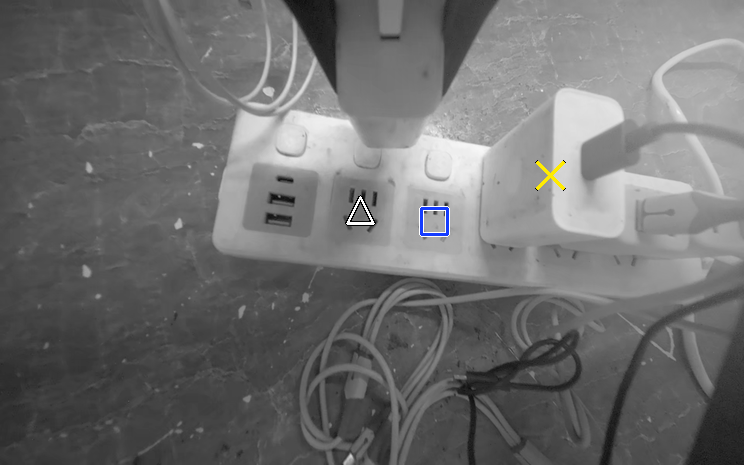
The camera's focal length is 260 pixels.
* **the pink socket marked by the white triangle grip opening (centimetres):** 3.4
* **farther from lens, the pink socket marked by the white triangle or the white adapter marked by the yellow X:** pink socket
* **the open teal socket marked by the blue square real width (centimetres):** 3.4
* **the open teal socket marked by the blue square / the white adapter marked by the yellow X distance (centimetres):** 6.2
